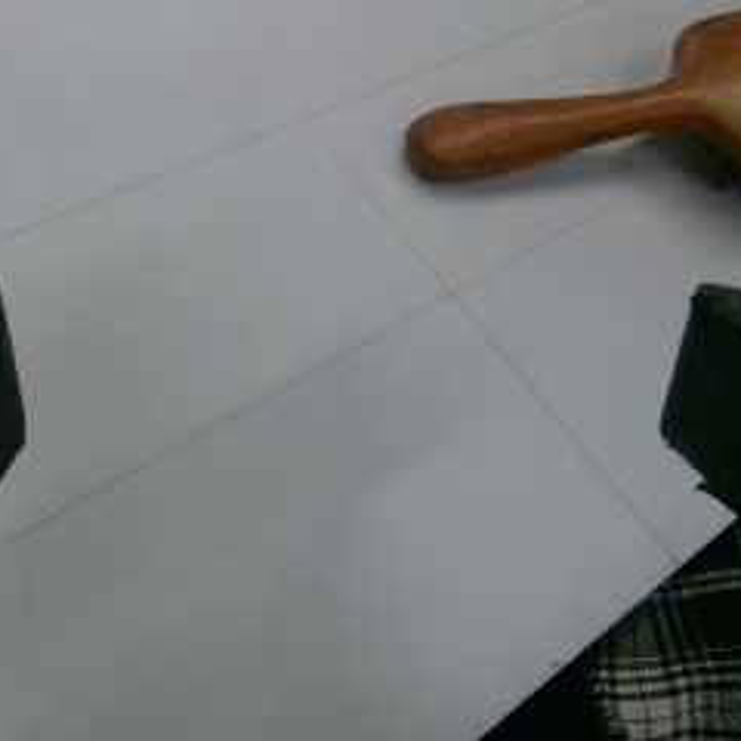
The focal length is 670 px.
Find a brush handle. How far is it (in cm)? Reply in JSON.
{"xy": [473, 140], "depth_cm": 23.7}
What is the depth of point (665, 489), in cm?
20.2
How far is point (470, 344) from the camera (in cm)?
21.9
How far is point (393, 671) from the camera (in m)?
0.17
